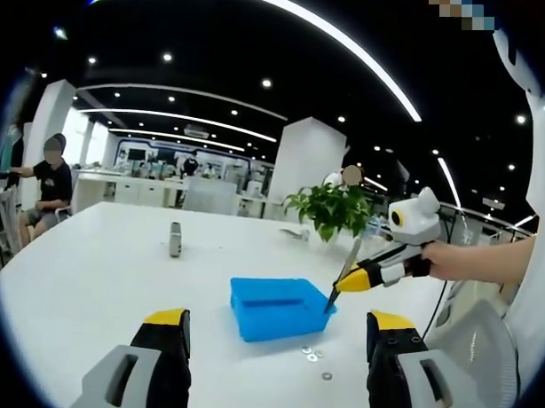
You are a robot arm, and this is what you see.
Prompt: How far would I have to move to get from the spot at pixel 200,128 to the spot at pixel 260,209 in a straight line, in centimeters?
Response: 300.1 cm

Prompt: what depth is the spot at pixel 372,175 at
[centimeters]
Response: 440.8 cm

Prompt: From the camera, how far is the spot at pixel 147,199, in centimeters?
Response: 212.1 cm

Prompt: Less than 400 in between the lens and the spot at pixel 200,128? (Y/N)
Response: Y

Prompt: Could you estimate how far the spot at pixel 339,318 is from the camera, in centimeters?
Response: 31.9 cm

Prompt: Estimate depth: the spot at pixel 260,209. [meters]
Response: 3.993 m

